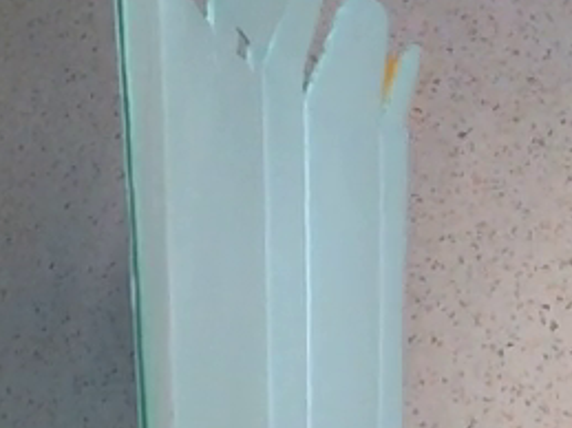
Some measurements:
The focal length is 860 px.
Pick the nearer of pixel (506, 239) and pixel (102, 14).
Pixel (506, 239).

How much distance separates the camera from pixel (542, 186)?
Around 44.9 cm.

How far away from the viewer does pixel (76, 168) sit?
54.4 cm, roughly.

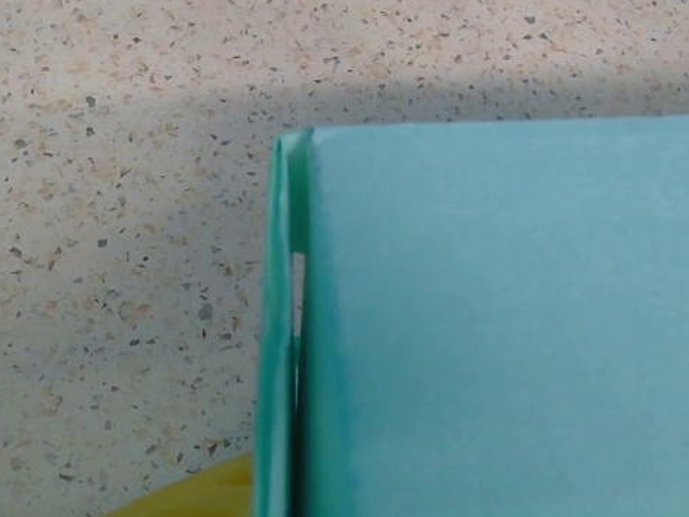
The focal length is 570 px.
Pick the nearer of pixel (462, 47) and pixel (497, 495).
Pixel (497, 495).

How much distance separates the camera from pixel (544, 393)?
Around 7.4 cm.

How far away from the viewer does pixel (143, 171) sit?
18.0 cm, roughly.

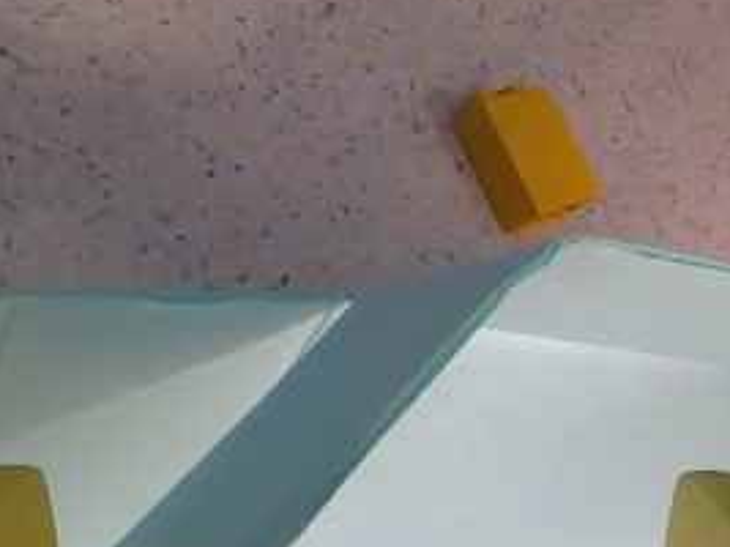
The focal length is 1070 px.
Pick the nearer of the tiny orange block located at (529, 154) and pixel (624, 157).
The tiny orange block located at (529, 154).

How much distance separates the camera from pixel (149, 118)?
Around 26.2 cm.

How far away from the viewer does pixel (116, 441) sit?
14.1 cm, roughly.

